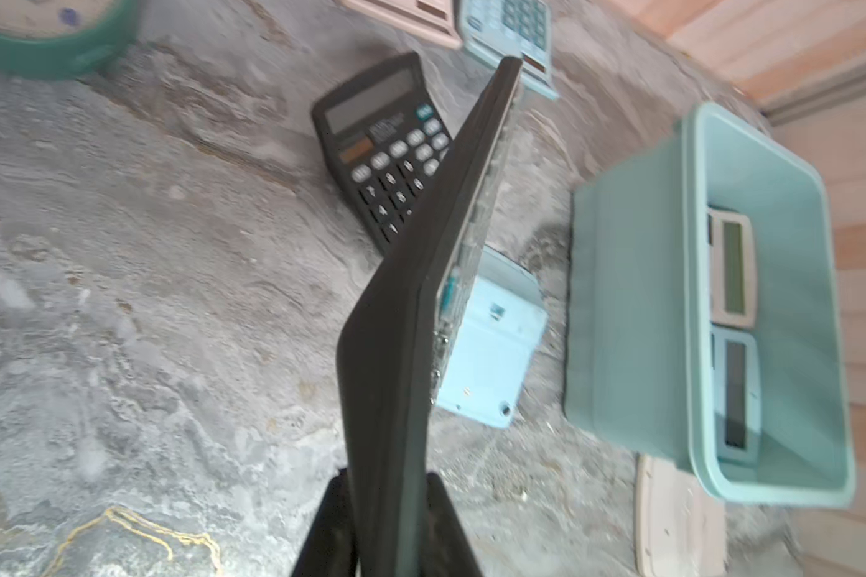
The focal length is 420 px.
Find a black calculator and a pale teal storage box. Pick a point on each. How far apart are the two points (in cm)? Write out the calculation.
Black calculator: at (379, 127), depth ≈ 34.8 cm
Pale teal storage box: at (637, 371), depth ≈ 34.1 cm
Gap across the image ≈ 28.2 cm
Depth gap = 34.8 − 34.1 = 0.7 cm
Straight-line distance = √(gap across the image² + depth gap²) = √(28.2² + 0.7²) = 28.2 cm
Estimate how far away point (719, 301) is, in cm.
42.3
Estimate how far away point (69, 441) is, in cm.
25.5
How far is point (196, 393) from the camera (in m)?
0.287
